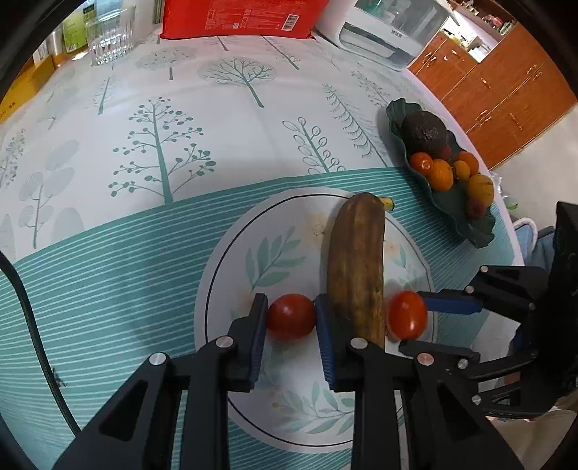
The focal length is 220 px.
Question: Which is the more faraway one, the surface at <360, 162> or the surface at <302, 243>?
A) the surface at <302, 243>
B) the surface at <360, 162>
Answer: B)

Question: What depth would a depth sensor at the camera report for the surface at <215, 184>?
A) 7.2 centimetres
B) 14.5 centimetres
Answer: B)

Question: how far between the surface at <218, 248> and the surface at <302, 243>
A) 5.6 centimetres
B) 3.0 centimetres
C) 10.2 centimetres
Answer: A)

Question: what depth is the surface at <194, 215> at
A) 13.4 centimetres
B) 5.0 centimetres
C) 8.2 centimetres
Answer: A)

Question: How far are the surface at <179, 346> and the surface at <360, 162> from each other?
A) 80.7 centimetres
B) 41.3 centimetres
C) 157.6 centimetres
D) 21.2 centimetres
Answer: D)

